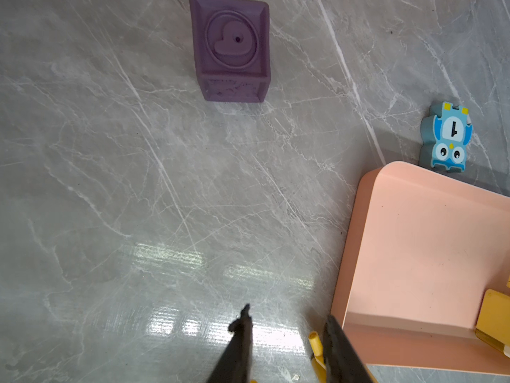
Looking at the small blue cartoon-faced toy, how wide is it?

5.6 centimetres

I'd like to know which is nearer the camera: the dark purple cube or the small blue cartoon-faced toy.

the dark purple cube

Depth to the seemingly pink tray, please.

29.0 centimetres

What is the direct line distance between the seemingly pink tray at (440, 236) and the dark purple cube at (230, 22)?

30.4 centimetres

